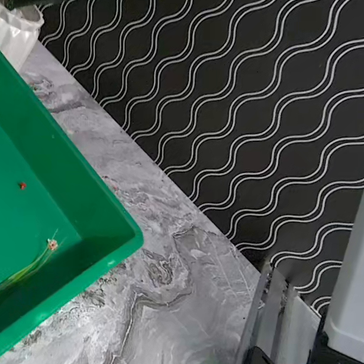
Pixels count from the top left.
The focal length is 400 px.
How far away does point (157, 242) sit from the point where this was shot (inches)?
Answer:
21.5 inches.
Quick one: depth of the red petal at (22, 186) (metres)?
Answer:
0.413 metres.
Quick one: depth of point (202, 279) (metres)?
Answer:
0.567 metres.
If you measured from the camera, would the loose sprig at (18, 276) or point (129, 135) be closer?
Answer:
The loose sprig at (18, 276).
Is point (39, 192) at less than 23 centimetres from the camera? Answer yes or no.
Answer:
No.
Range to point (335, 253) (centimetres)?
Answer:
69.7 centimetres.
